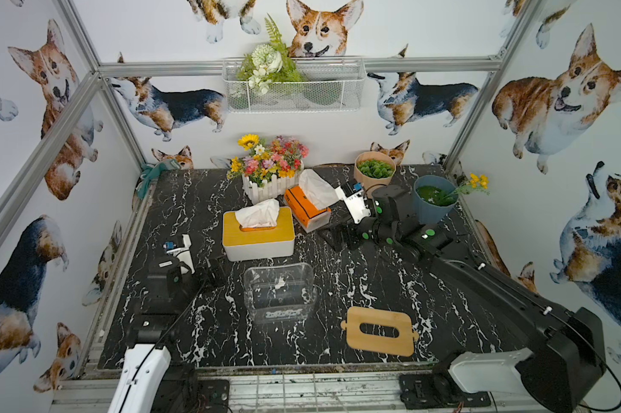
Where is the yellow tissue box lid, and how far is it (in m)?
(284, 229), 0.961 m
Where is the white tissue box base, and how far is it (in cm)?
(258, 251), 96.4 cm
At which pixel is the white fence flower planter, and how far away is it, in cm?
(267, 169), 103.5 cm
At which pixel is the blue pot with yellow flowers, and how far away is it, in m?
(434, 197), 1.051 m
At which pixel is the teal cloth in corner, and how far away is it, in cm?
(149, 170), 120.9 cm
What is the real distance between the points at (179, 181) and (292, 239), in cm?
53.8
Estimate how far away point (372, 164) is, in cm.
108.0
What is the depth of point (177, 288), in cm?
61.7
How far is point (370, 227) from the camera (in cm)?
67.0
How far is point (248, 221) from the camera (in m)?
0.956
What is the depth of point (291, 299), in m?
0.907
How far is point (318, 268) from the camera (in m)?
0.971
